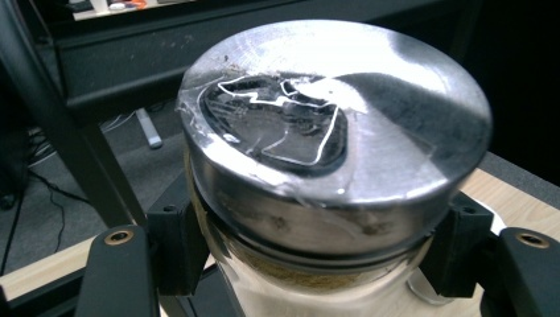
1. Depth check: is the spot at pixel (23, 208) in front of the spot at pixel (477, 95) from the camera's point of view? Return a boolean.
False
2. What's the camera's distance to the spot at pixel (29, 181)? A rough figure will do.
I'd say 141 cm.
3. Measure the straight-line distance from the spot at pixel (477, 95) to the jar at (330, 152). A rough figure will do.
approx 4 cm
